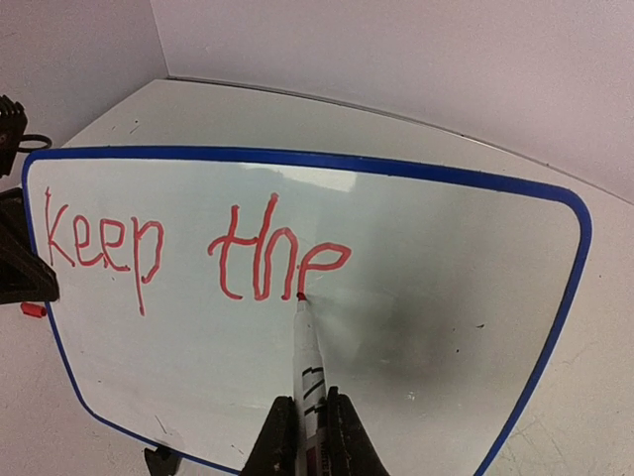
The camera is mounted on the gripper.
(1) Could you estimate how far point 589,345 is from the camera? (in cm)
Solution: 25.2 centimeters.
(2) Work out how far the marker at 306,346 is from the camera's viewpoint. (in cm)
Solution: 11.5 centimeters.
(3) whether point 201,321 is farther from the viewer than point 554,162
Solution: No.
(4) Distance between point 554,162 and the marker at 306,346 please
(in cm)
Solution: 54.1 centimeters.
